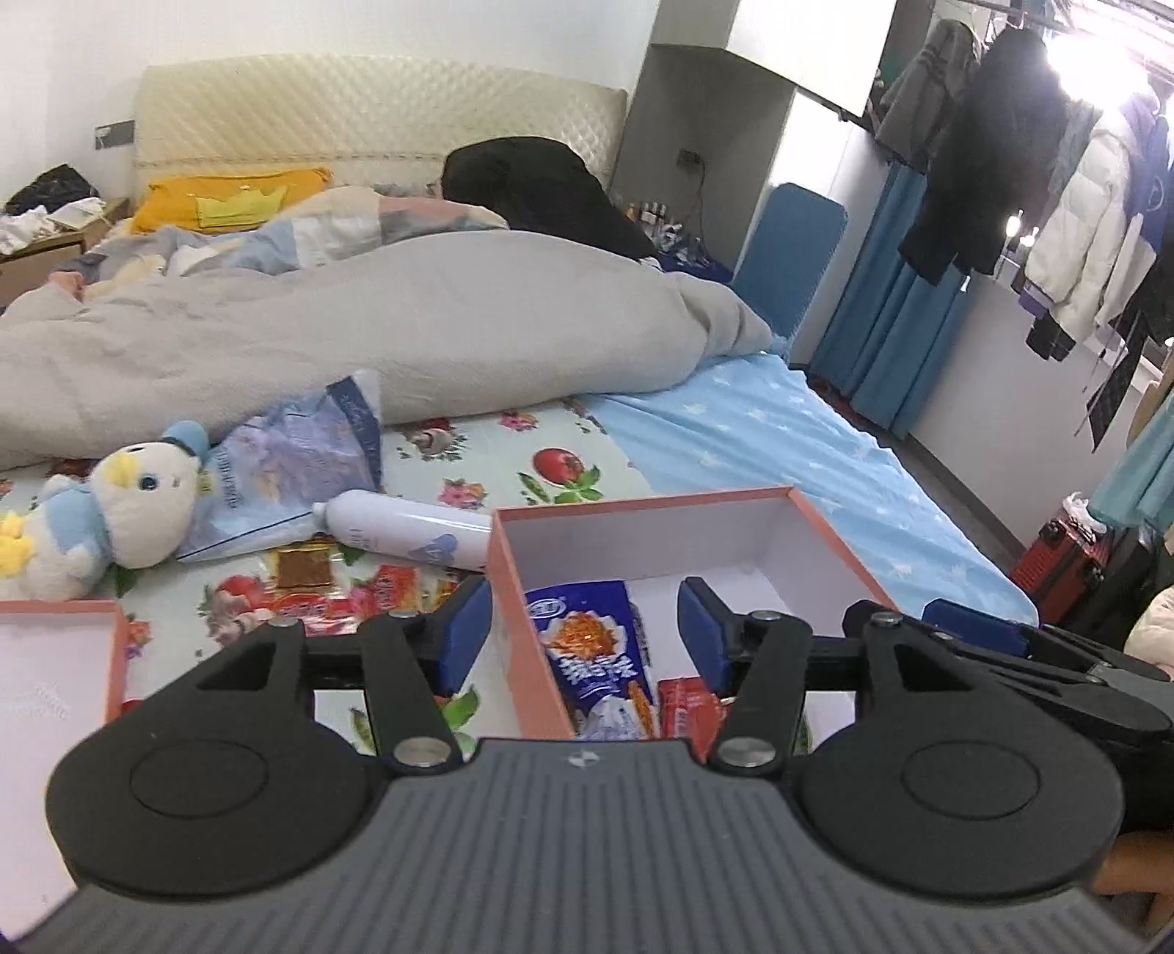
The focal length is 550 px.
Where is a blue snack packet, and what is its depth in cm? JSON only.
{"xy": [588, 624], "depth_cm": 44.5}
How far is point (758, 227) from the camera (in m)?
1.883
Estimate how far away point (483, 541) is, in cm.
51.7
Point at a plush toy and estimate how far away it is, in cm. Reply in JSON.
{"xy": [132, 511], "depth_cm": 37.7}
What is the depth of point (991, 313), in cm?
182.3
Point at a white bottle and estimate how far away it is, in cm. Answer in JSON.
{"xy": [360, 518], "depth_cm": 50.3}
